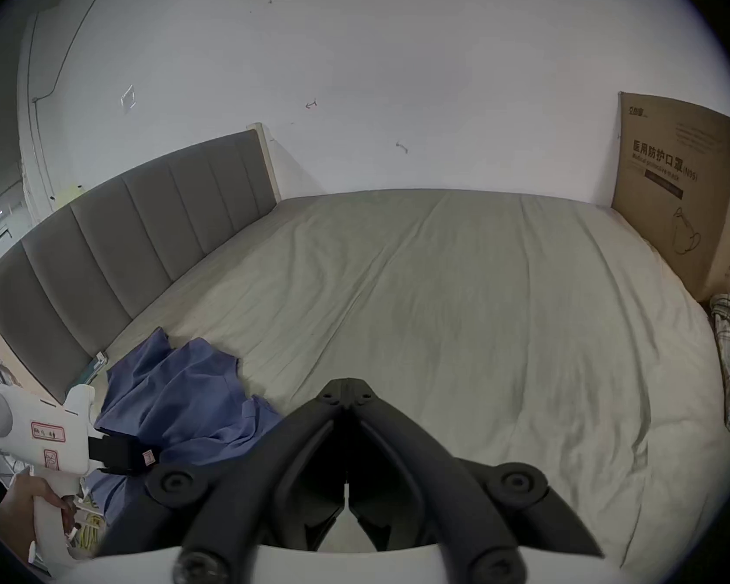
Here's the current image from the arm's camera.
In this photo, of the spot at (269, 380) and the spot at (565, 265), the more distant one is the spot at (565, 265).
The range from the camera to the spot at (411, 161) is 33 inches.
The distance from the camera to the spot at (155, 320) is 17 inches.
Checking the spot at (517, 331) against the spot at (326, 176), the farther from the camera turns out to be the spot at (326, 176).
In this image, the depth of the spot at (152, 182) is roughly 18 inches.
